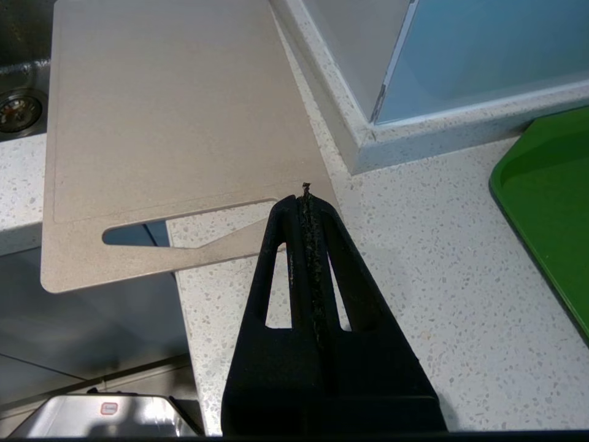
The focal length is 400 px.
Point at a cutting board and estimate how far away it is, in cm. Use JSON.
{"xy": [164, 111], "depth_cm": 38.0}
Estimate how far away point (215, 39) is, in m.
0.419
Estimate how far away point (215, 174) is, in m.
0.349
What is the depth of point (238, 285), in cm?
30.8
